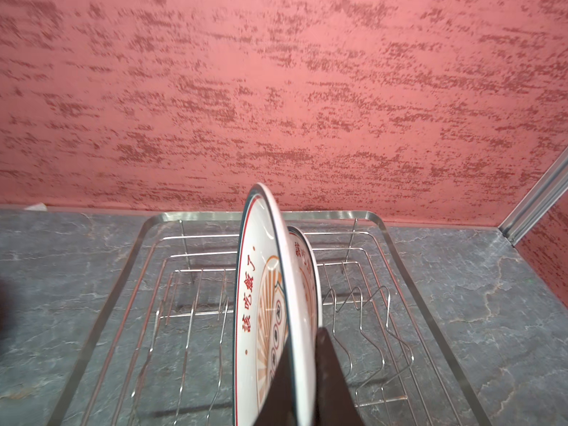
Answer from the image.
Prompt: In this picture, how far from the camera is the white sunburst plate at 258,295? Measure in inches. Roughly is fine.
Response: ~7 inches

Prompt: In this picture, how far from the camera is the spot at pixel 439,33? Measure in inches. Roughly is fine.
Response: ~12 inches

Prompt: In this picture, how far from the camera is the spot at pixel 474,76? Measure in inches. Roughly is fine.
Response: ~13 inches

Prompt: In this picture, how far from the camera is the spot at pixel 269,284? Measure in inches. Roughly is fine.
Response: ~7 inches

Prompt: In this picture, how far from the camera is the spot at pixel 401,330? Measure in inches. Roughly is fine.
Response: ~13 inches

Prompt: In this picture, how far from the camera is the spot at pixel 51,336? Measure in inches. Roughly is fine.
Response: ~13 inches

